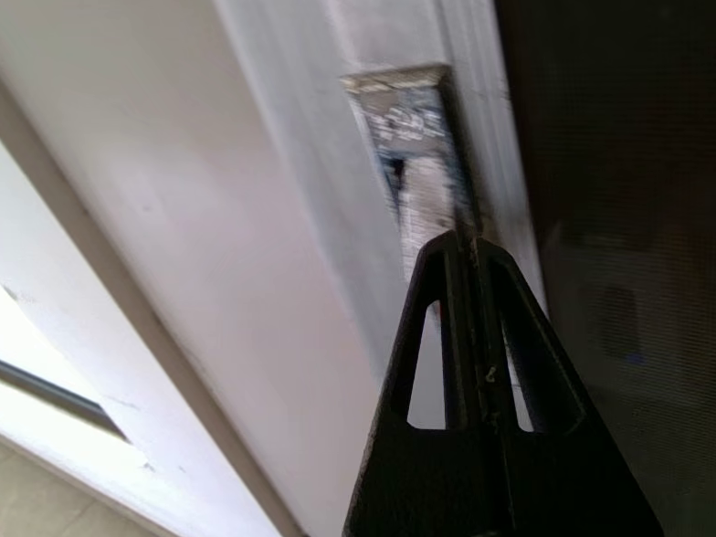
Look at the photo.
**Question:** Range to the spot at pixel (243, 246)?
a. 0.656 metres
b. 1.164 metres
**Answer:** a. 0.656 metres

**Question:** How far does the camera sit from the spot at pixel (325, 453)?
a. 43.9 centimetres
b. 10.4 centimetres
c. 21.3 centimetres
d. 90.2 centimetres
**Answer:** d. 90.2 centimetres

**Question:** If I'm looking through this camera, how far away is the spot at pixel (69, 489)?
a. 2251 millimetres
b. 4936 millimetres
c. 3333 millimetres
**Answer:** a. 2251 millimetres

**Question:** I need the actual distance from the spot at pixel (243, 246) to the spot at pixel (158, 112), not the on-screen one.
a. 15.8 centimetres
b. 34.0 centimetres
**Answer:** a. 15.8 centimetres

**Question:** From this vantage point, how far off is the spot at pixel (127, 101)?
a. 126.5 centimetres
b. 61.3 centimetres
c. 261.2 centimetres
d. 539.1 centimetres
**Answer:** b. 61.3 centimetres

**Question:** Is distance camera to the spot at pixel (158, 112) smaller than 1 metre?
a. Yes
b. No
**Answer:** a. Yes

